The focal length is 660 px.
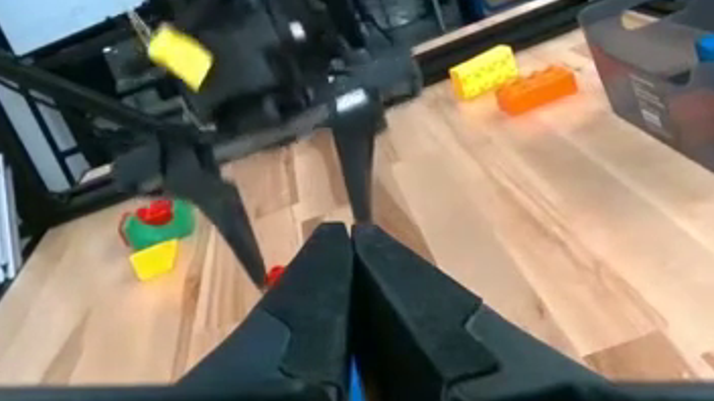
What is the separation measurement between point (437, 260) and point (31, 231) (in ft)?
1.84

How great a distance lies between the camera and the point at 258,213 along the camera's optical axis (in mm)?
618

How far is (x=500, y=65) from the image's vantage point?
69.0cm

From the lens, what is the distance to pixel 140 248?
630 millimetres

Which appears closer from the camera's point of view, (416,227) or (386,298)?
(386,298)

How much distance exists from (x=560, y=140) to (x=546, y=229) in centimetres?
12.9

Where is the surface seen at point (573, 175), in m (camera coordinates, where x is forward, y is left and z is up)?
(0.490, -0.154, 0.019)

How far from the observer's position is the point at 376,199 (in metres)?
0.56

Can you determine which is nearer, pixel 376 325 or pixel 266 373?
pixel 266 373

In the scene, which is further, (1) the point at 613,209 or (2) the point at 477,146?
(2) the point at 477,146

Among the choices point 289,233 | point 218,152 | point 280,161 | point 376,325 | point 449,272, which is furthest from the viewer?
point 280,161

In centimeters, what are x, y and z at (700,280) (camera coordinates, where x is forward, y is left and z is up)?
(35.8, -17.4, -4.0)

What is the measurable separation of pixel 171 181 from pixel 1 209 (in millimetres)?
464

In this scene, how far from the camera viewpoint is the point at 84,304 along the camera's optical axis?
1.871 feet

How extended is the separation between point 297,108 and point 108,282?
33.5 centimetres

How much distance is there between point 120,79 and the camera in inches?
150.24

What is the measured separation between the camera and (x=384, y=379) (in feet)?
0.27

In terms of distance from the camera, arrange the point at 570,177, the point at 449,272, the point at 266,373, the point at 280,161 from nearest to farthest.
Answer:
the point at 266,373
the point at 449,272
the point at 570,177
the point at 280,161

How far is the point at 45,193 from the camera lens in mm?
781

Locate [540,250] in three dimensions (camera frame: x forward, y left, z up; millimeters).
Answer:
(426, -113, -30)

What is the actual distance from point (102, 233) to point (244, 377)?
708 millimetres

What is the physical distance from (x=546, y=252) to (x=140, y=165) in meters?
0.25

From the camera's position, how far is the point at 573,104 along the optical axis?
1.944 ft
